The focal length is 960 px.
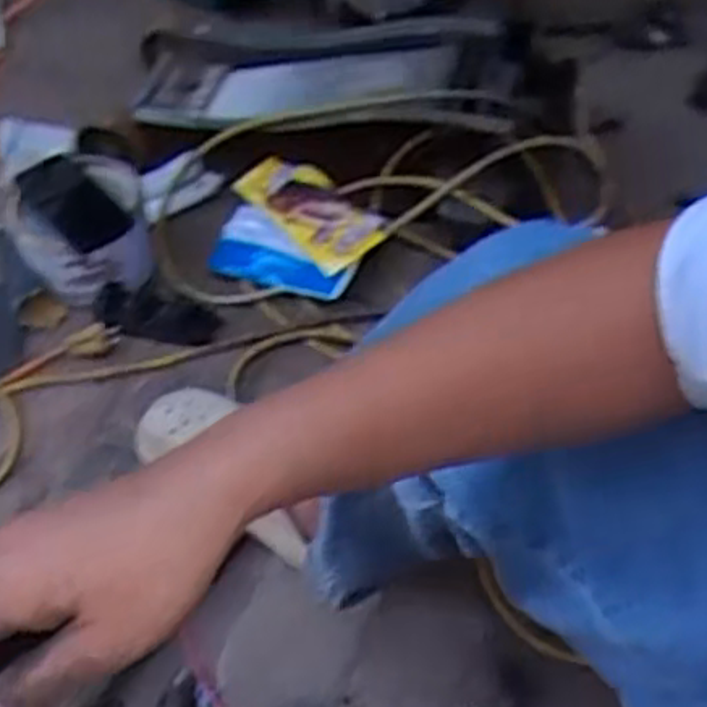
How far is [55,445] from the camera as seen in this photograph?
98.2 cm

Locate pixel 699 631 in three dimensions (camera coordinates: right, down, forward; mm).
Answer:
(161, 129, 454)

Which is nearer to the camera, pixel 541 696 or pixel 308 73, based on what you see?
pixel 541 696

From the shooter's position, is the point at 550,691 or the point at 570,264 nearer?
the point at 570,264

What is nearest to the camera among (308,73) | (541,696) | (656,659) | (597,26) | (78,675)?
(78,675)

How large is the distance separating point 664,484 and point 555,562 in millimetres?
75

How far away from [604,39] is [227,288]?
66.9 centimetres

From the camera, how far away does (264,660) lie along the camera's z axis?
2.705 feet

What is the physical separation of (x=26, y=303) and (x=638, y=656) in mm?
776

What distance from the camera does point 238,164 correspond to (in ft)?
3.73

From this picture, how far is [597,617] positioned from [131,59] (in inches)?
44.19

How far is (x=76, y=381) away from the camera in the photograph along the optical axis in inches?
39.93

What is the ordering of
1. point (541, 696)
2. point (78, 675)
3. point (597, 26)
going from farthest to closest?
point (597, 26) > point (541, 696) > point (78, 675)

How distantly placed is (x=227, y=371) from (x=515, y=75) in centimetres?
45.2

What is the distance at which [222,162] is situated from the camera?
1.14 meters

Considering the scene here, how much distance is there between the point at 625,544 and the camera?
0.47 meters

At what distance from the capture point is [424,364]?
0.37m

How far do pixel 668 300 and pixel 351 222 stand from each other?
2.387 ft

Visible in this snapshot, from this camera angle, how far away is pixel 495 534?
48.7 centimetres

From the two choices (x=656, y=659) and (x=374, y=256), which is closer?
(x=656, y=659)

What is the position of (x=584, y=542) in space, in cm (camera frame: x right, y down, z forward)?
(11.5, 9.4, 48.2)

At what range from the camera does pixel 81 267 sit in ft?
3.38

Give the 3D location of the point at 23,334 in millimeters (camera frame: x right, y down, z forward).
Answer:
(-356, -21, 1025)
